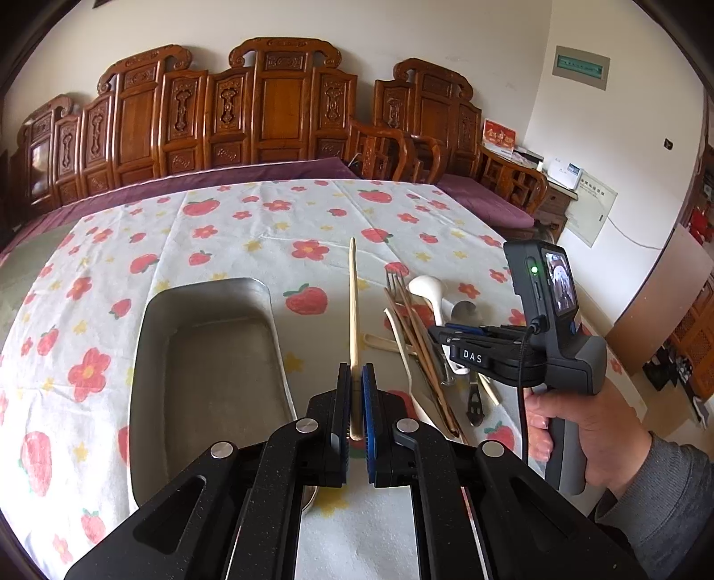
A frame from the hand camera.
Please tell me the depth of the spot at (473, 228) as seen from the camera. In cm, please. 56.2 centimeters
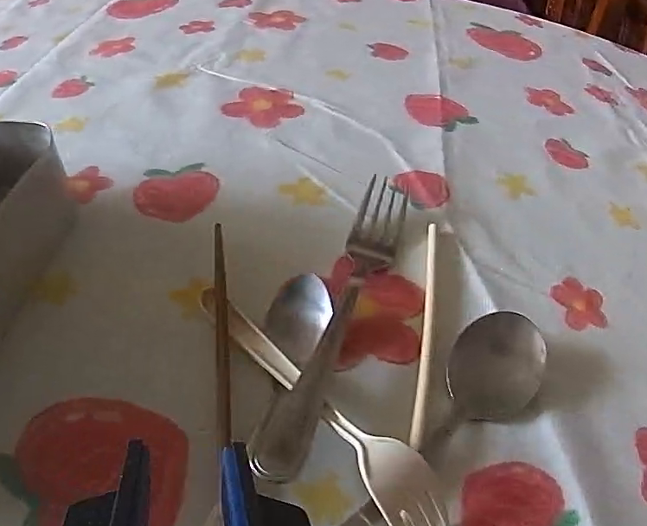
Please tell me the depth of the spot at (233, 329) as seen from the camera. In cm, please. 23.2 centimeters
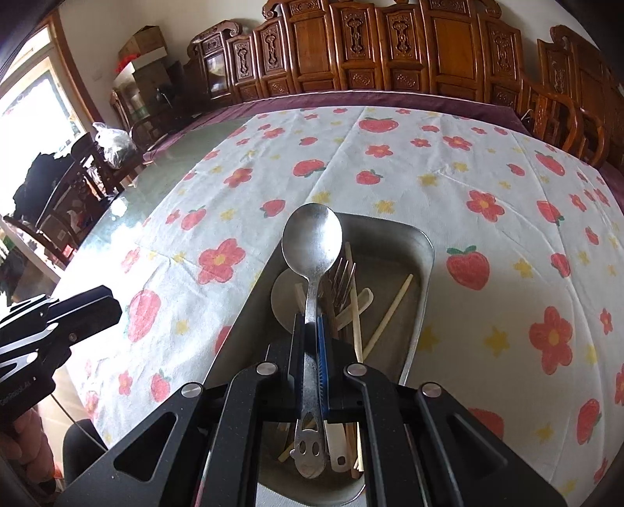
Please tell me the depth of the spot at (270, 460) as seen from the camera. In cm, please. 14.1 centimeters
